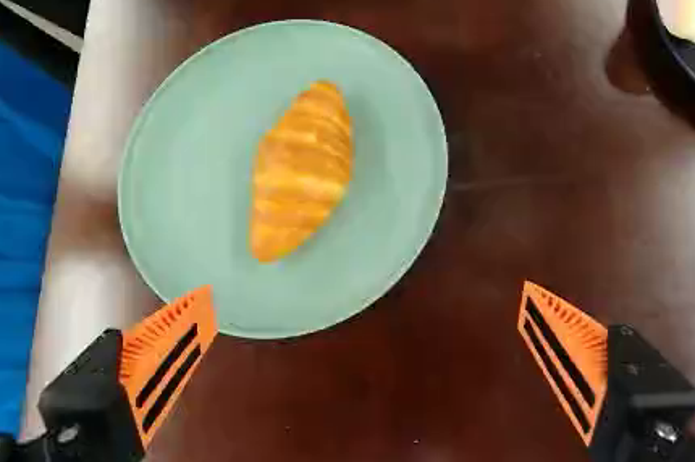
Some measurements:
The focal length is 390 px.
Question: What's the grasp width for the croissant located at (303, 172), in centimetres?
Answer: About 6.7 centimetres across.

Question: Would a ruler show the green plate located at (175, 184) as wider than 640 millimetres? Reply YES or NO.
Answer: NO.

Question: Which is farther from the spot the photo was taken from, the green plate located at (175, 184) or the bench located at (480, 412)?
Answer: The farther one is the green plate.

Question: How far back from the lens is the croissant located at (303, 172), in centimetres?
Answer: It's roughly 26.1 centimetres from the lens.

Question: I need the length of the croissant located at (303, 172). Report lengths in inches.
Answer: My estimate is 4.6 inches.

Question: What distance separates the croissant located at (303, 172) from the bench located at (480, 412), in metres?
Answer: Approximately 0.196 metres.

